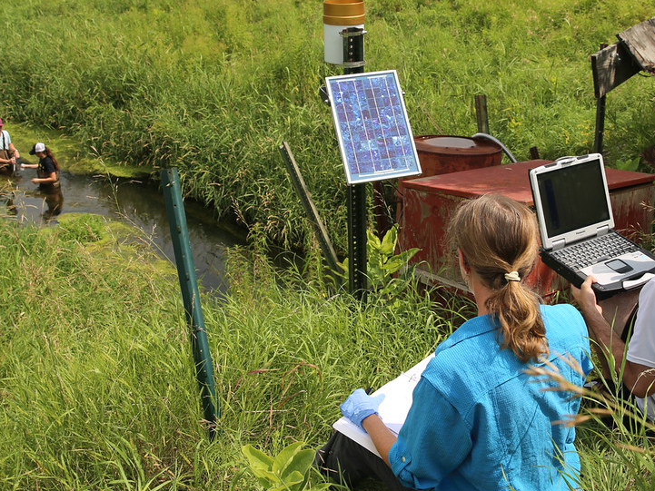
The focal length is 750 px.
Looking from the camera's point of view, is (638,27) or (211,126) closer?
(638,27)

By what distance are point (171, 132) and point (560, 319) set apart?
8441mm

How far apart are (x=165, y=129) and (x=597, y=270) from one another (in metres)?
7.85

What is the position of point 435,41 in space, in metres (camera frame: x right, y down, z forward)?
(1.56, -2.92, 10.73)

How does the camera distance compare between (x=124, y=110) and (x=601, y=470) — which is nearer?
(x=601, y=470)

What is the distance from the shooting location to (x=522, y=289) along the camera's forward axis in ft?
5.80

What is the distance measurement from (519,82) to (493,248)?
765cm

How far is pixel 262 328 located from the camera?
11.0 ft

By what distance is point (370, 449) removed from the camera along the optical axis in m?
2.20

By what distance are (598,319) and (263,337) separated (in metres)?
1.40

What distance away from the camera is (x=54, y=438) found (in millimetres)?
2852

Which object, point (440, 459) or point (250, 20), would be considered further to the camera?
point (250, 20)

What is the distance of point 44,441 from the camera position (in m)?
2.84

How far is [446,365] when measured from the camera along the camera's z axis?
1.76m

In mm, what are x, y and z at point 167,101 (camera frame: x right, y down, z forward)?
(-2183, -1976, 10428)

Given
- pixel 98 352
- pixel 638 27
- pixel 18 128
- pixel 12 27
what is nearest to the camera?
pixel 98 352

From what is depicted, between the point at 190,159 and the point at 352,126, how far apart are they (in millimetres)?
5978

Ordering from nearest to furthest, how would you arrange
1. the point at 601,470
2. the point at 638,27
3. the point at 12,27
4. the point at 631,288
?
the point at 601,470, the point at 631,288, the point at 638,27, the point at 12,27

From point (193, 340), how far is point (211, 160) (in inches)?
258

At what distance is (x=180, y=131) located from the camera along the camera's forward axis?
9.61m

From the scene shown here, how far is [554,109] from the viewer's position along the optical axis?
26.5 feet

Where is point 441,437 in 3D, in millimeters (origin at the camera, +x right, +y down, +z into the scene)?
(276, 467, 1788)

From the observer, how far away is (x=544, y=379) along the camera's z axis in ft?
5.71
